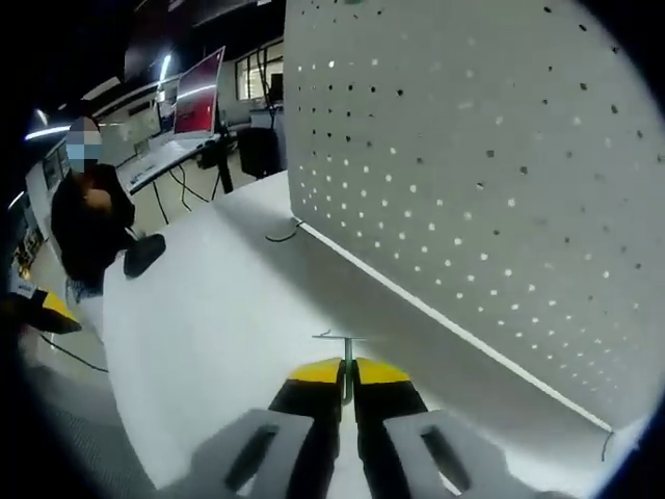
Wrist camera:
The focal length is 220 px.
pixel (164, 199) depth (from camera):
1.91 m
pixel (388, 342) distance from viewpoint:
0.21 m
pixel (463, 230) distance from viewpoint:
0.16 m
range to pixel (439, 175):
0.15 m
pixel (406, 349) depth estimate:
0.20 m
